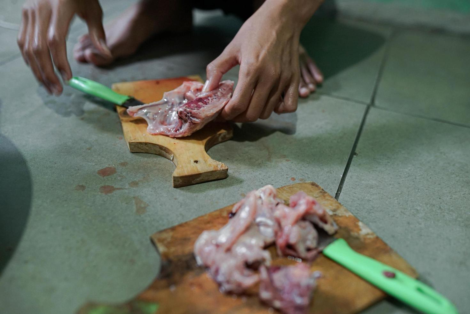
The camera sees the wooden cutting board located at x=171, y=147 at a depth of 75 centimetres.
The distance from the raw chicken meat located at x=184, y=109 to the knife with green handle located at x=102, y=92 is 16 centimetres.
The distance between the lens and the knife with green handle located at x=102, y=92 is 83 centimetres.
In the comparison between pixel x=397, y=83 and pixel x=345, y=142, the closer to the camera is pixel x=345, y=142.
